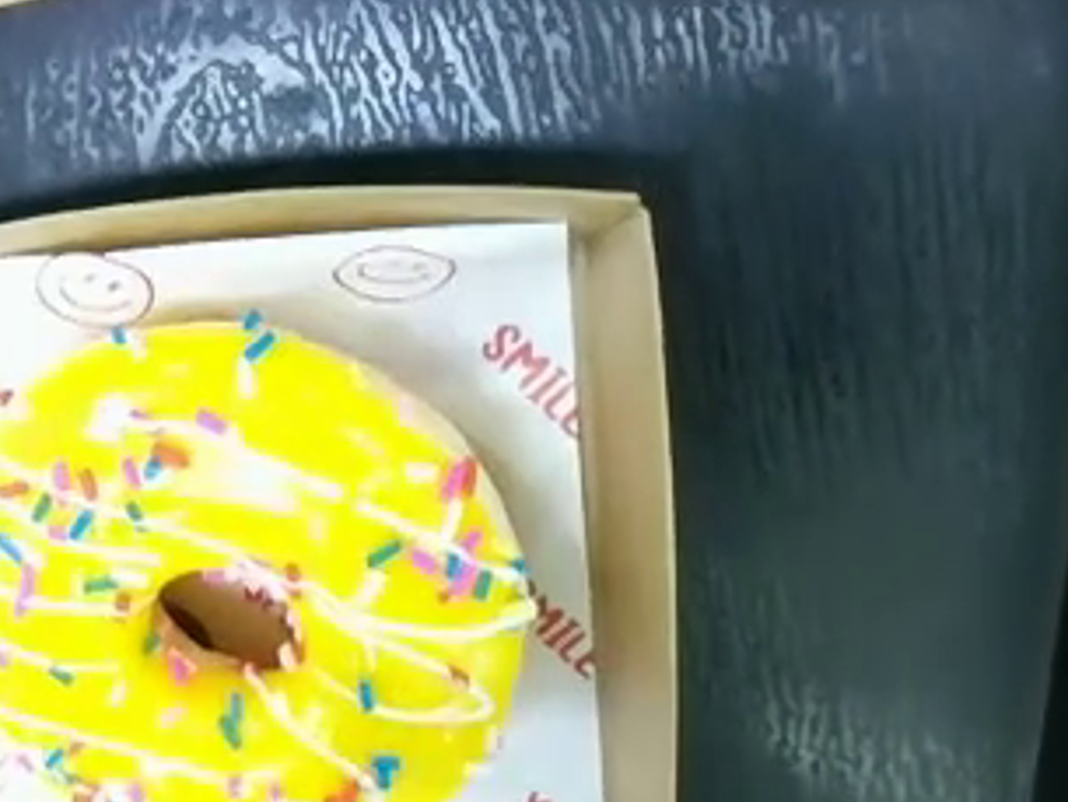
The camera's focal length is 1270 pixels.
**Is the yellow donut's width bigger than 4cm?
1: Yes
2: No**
1: Yes

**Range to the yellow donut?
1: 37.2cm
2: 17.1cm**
2: 17.1cm

